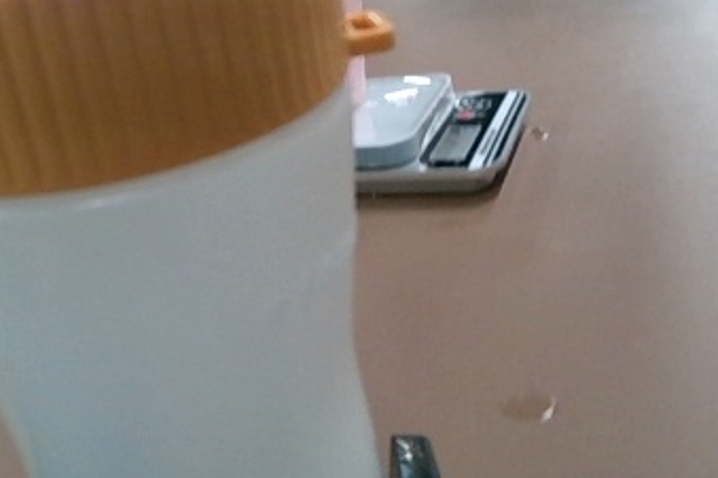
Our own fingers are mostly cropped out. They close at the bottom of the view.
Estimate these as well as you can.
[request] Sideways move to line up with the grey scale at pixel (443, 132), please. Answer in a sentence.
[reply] My estimate is 10.1 centimeters right.
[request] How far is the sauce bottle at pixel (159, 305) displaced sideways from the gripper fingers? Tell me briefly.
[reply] Something like 0.7 centimeters left.
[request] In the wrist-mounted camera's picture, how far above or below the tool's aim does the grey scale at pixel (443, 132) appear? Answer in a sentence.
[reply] Moving 4.7 centimeters up aligns it.
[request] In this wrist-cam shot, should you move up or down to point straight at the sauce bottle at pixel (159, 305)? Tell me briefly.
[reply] Should be up.
